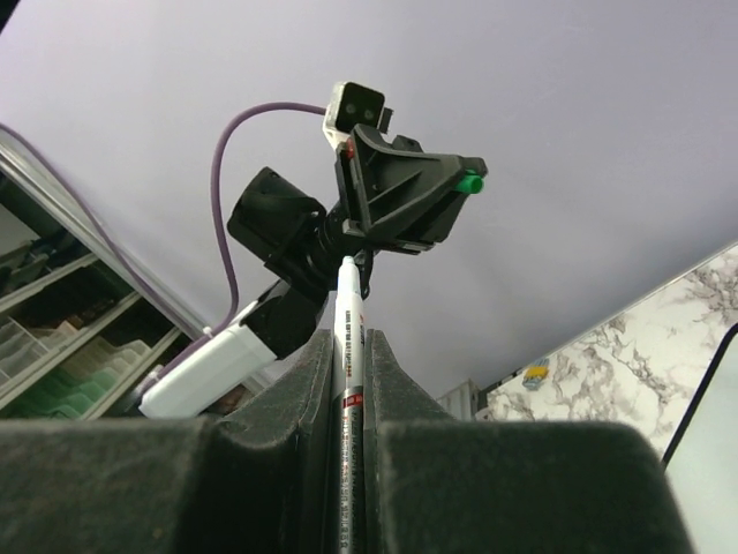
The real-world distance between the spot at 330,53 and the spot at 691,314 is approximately 22.5 inches.
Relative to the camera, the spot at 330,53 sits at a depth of 24.1 inches.
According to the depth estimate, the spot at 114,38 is 25.3 inches from the camera.
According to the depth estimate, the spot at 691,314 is 21.7 inches from the camera.
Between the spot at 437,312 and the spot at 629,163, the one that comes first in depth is the spot at 629,163.
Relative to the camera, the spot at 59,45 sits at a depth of 25.9 inches.
